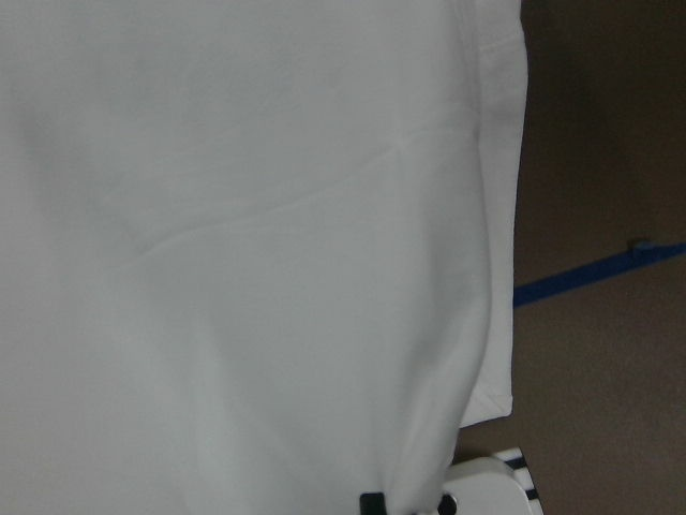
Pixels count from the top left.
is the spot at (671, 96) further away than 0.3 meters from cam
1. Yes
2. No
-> 2
